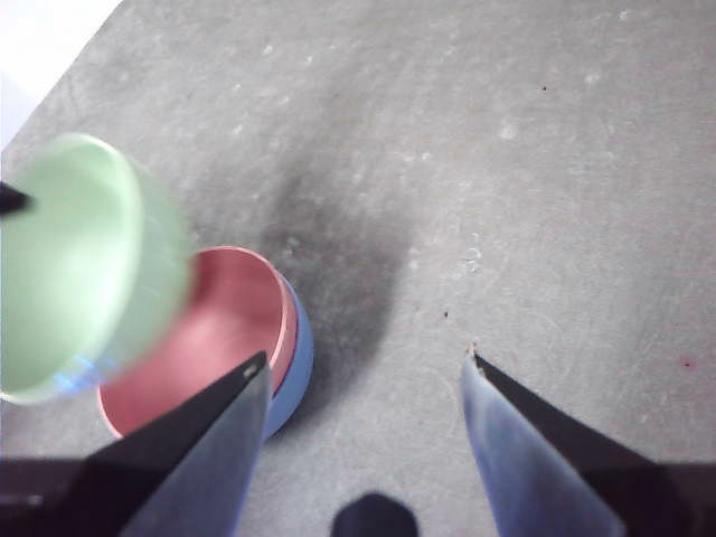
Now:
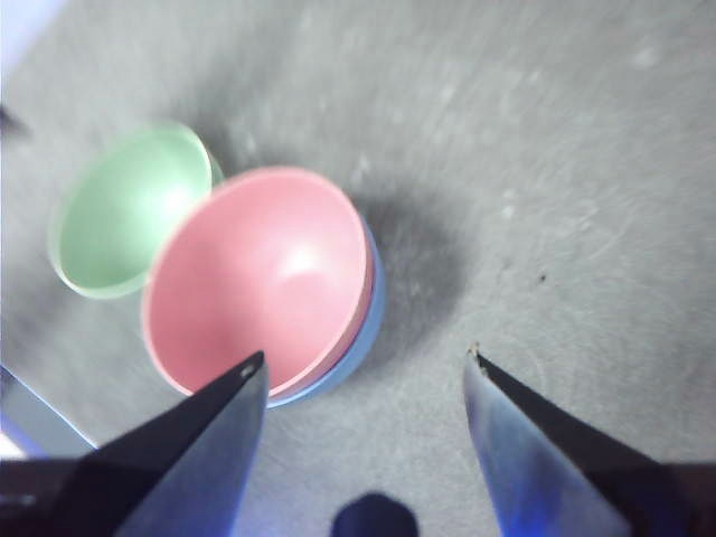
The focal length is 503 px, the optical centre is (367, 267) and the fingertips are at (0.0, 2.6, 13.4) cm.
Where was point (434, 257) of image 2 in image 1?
[357, 310]
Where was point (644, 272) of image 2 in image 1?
[523, 297]
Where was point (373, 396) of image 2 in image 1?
[313, 441]
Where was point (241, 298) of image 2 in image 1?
[185, 371]
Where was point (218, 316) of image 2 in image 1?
[164, 389]
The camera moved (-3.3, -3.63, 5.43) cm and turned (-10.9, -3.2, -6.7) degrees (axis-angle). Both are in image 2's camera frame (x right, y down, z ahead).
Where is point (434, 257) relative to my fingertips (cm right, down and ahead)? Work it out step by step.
Match in image 1: (357, 310)
Lens distortion: small
Without the rotation = (357, 310) rotated by (10.9, 3.2, 6.7) degrees = (386, 214)
Disparity in x = 386 - 434 = -48 px
Pixels from centre = 386 - 367 = 19 px
Depth = (focal length × move right - pixels from centre × move ahead) / disparity = (503 × (-3.3) - 19 × 5.43) / (-48) = (-1659.9 - 103.17) / (-48) = -1763.07 / (-48) = 36.7 cm
Right of the camera = (x - centre x) × depth / focal length = (434 - 367) × 36.7 / 503 = 4.9 cm
Down from the camera = (y - centre y) × depth / focal length = (257 - 267) × 36.7 / 503 = -0.7 cm
Offset = (right, down, depth) - fingertips = (4.9, -0.7, 36.7) - (0.0, 2.6, 13.4) = (4.9, -3.3, 23.3) cm
Between the fingers? no
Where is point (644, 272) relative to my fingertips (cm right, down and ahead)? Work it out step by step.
Match in image 1: (523, 297)
Lens distortion: small
Without the rotation = (523, 297) rotated by (10.9, 3.2, 6.7) degrees = (556, 221)
Disparity in x = 556 - 644 = -88 px
Pixels from centre = 556 - 367 = 189 px
Depth = (focal length × move right - pixels from centre × move ahead) / disparity = (503 × (-3.3) - 189 × 5.43) / (-88) = (-1659.9 - 1026.27) / (-88) = -2686.17 / (-88) = 30.5 cm
Right of the camera = (x - centre x) × depth / focal length = (644 - 367) × 30.5 / 503 = 16.8 cm
Down from the camera = (y - centre y) × depth / focal length = (272 - 267) × 30.5 / 503 = 0.3 cm
Offset = (right, down, depth) - fingertips = (16.8, 0.3, 30.5) - (0.0, 2.6, 13.4) = (16.8, -2.3, 17.1) cm
Between the fingers? no
